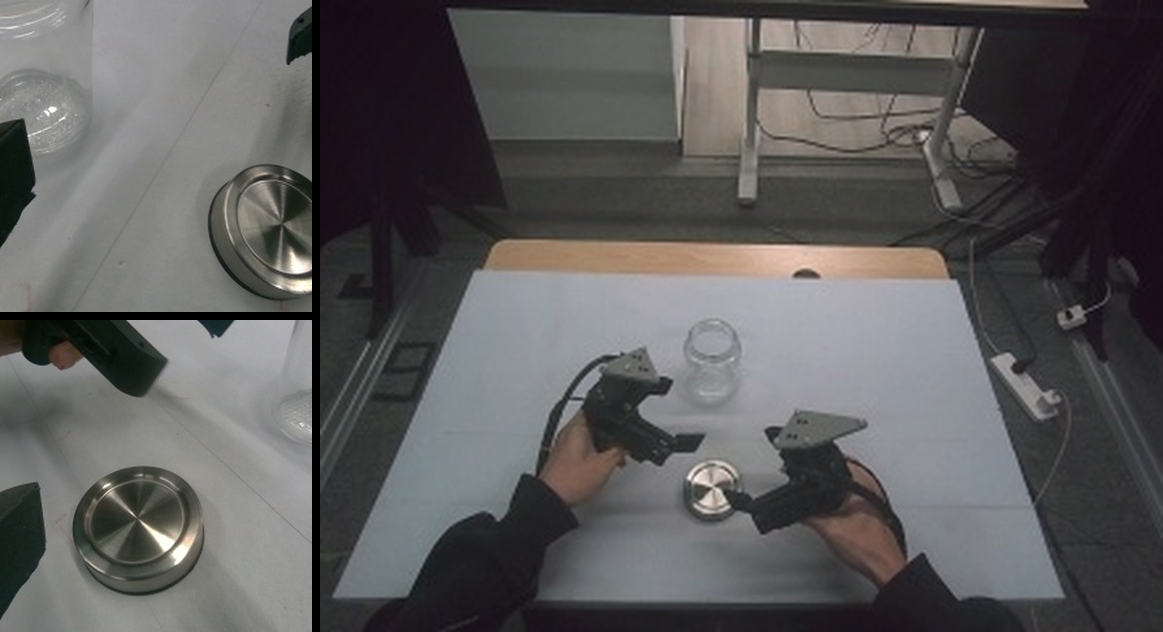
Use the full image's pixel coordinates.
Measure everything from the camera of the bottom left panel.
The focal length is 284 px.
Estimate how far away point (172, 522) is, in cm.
15.1
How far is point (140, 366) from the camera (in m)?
0.12
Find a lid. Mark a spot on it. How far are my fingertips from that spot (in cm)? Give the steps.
Where the fingertips would meet: at (176, 492), depth ≈ 11.2 cm
Lid: at (139, 523), depth ≈ 15.3 cm
Forward = object depth - fingertip depth = 15.3 - 11.2 = 4.1 cm
Right of the fingertips ≈ -1.7 cm
Down from the fingertips ≈ 1.9 cm
Straight-line distance = √(forward² + right² + down²) = √(4.1² + (-1.7)² + 1.9²) = 4.8 cm
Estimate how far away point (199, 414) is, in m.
0.23
